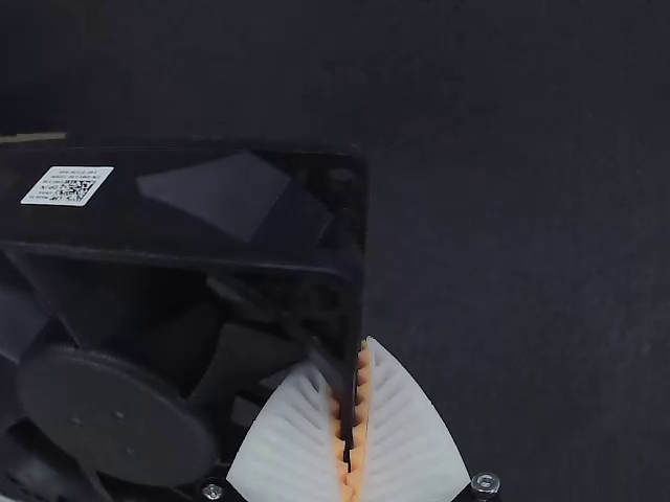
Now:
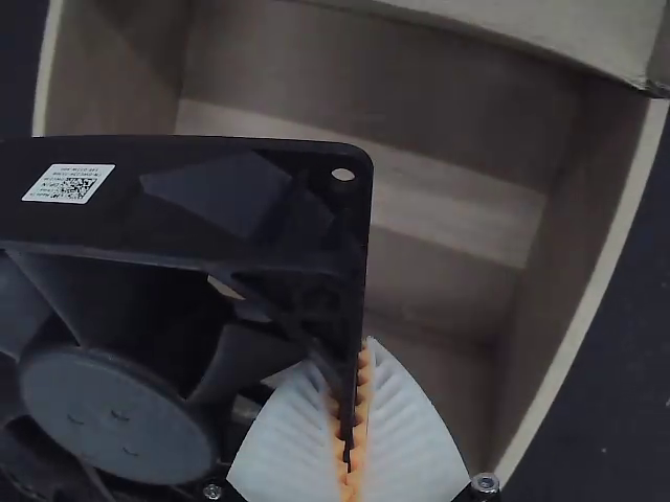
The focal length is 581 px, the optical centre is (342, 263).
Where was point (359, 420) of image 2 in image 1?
moved
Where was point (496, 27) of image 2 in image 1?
out of view
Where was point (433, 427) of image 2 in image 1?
moved
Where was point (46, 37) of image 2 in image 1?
out of view
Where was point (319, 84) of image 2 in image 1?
out of view
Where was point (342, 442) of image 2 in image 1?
moved
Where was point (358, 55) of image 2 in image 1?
out of view
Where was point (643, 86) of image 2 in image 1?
out of view
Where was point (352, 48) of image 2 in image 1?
out of view
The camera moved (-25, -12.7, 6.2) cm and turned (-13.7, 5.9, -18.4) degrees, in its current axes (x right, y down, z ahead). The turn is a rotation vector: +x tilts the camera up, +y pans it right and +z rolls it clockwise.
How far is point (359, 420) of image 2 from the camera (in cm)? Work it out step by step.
Same point in image 1: it moved, so can't triangulate
Depth ≈ 11.6 cm
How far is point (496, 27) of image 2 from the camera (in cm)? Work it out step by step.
Same point in image 1: out of view, so can't triangulate
Depth ≈ 11.9 cm
